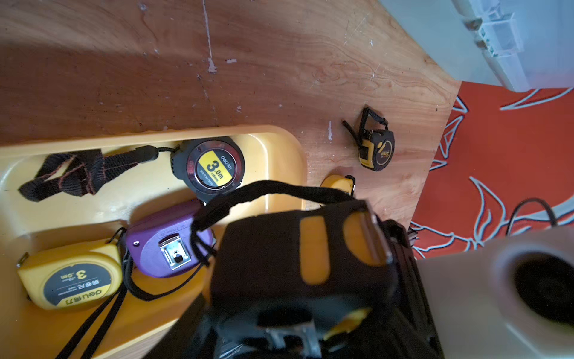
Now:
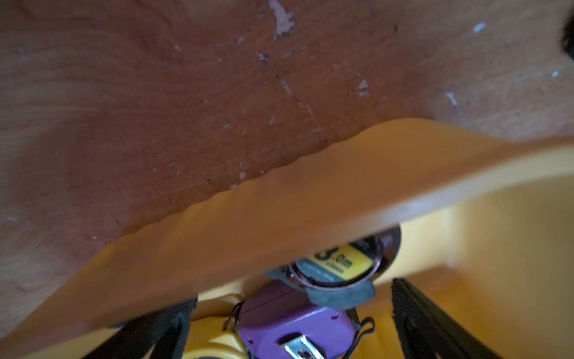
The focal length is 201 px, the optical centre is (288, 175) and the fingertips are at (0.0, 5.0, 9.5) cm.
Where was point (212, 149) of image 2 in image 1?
[151, 106]
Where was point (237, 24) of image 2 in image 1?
[191, 58]
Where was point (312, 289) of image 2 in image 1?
[201, 187]
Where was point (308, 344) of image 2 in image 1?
[182, 246]
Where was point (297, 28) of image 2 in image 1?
[217, 73]
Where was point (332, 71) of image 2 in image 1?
[227, 96]
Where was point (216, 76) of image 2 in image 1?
[171, 72]
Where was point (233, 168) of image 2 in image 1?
[160, 122]
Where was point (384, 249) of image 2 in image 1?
[236, 174]
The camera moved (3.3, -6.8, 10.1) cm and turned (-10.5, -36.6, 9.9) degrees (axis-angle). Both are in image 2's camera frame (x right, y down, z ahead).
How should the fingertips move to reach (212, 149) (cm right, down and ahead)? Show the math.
Same point in image 1: (151, 106)
Lens distortion: small
Corrected for the turn = (151, 106) rotated by (10.5, 36.6, -9.9) degrees = (281, 91)
Disparity in x = 281 - 212 = 69 px
Pixels from centre = 281 - 288 = -7 px
Depth = (focal length × move right - pixels from centre × move ahead) / disparity = (201 × 3.3 - (-7) × 10.1) / 69 = (663.3 - (-70.7)) / 69 = 734 / 69 = 10.6 cm
Right of the camera = (x - centre x) × depth / focal length = (212 - 288) × 10.6 / 201 = -4.0 cm
Down from the camera = (y - centre y) × depth / focal length = (149 - 175) × 10.6 / 201 = -1.4 cm
Offset = (right, down, depth) - fingertips = (-4.0, -1.4, 10.6) - (0.0, 5.0, 9.5) = (-4.0, -6.4, 1.1) cm
Would closing now pinch that exact spot? no
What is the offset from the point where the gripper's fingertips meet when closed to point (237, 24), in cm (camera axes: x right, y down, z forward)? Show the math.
Same point in image 1: (191, 58)
Lens distortion: small
Corrected for the turn = (191, 58) rotated by (10.5, 36.6, -9.9) degrees = (301, 29)
Disparity in x = 301 - 237 = 64 px
Pixels from centre = 301 - 288 = 13 px
Depth = (focal length × move right - pixels from centre × move ahead) / disparity = (201 × 3.3 - 13 × 10.1) / 64 = (663.3 - 131.3) / 64 = 532 / 64 = 8.3 cm
Right of the camera ≈ -2.1 cm
Down from the camera ≈ -5.8 cm
Offset = (right, down, depth) - fingertips = (-2.1, -5.8, 8.3) - (0.0, 5.0, 9.5) = (-2.1, -10.8, -1.2) cm
Would closing now pinch that exact spot? no
